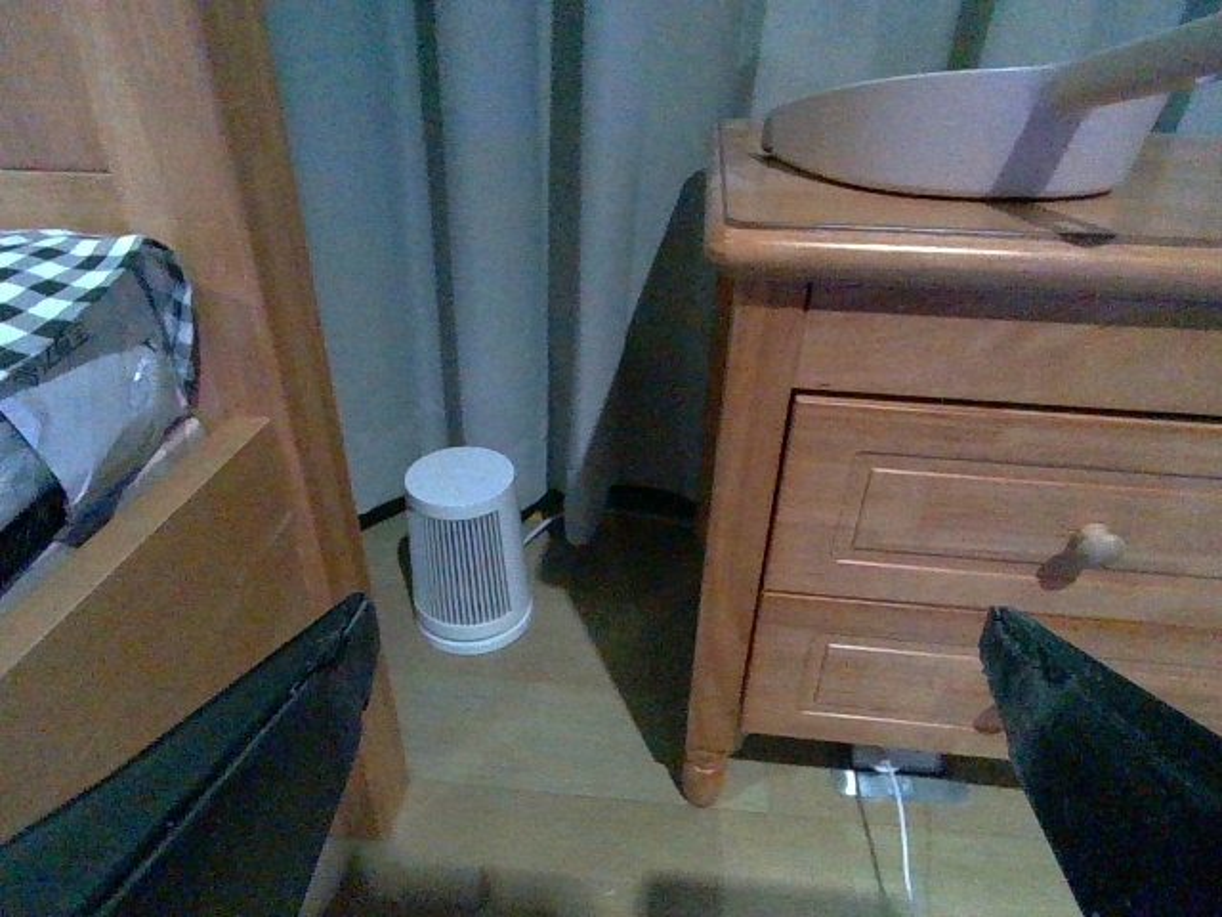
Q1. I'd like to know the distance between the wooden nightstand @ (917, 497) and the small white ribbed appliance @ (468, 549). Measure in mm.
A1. 457

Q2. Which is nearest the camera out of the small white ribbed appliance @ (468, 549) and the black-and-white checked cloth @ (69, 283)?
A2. black-and-white checked cloth

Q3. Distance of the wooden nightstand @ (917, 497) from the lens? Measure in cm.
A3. 44.9

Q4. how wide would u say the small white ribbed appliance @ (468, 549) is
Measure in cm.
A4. 11.6

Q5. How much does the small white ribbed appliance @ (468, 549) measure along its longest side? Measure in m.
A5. 0.219

